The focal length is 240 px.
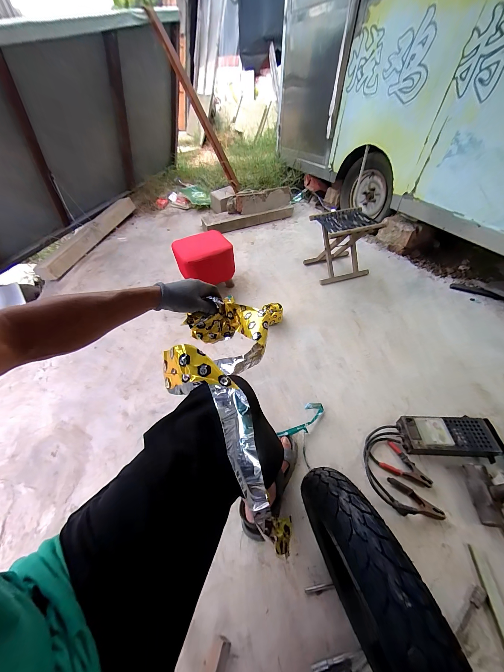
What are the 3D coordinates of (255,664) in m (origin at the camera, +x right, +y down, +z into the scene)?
(0.007, 0.699, 0.508)

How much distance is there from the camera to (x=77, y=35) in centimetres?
128.7

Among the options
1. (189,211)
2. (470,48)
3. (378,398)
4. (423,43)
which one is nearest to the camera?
(378,398)

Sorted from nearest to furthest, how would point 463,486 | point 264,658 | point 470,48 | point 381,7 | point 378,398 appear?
point 264,658 < point 463,486 < point 378,398 < point 470,48 < point 381,7

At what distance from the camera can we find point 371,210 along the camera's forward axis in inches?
68.51

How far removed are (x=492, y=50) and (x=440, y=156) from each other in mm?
334

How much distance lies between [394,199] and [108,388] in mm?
1833

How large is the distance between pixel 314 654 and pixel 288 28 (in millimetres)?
3081

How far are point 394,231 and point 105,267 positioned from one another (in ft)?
6.443

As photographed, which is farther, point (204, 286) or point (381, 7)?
point (381, 7)

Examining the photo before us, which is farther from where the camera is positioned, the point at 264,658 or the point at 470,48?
the point at 470,48

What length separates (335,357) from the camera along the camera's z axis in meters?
1.012

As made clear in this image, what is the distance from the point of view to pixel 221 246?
1204 mm

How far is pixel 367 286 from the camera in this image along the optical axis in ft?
4.367

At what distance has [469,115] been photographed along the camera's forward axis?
103.4cm

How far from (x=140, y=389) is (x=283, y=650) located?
85.2 cm

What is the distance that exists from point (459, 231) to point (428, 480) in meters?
1.186

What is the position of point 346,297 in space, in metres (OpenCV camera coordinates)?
(0.514, -0.210, 1.296)

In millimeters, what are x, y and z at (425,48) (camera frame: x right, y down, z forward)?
(800, -1328, 1103)

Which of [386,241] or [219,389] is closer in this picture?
[219,389]

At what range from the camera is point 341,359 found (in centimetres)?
100.3

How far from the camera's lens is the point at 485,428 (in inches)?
29.50

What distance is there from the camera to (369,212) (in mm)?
1777
